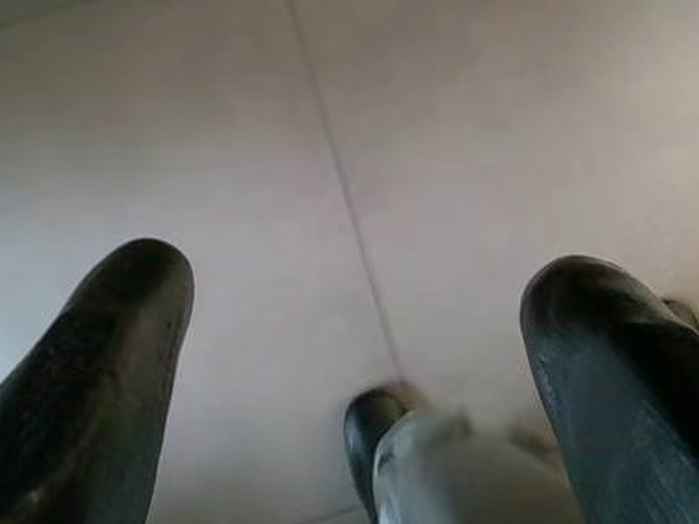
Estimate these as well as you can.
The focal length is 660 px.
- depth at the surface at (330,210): 653 millimeters.
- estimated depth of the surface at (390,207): 652 millimeters.
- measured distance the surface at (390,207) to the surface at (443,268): 80 millimeters.
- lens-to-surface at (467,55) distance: 651 millimeters.
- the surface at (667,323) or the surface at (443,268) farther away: The surface at (443,268).
